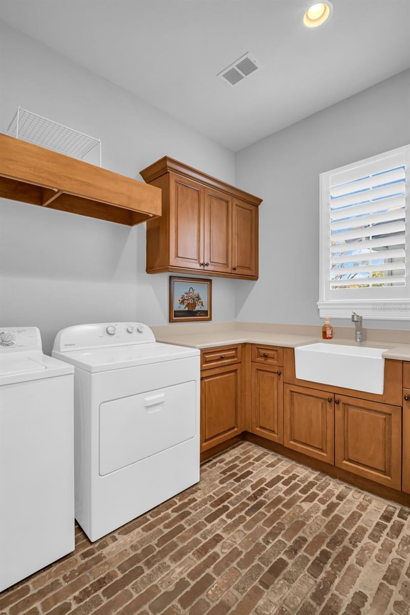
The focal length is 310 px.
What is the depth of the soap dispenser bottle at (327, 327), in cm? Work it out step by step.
Endpoints: (327, 318), (327, 339)
Actual span ≈ 18.4 cm
Apparent span = 339 - 318 = 21 px
Distance from the camera = focal length · actual span / apparent span = 310 · 18.4 / 21 = 271.6 cm
